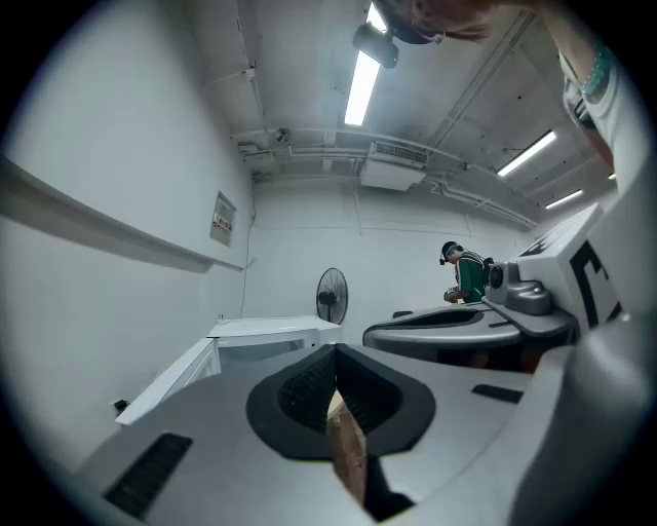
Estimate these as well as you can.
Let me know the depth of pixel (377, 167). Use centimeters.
197.0 centimeters

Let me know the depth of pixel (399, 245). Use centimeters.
240.2 centimeters

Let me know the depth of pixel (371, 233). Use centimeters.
239.8 centimeters

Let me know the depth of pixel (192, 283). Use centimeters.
119.5 centimeters

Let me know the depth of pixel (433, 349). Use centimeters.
7.6 centimeters

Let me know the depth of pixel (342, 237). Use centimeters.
234.8 centimeters

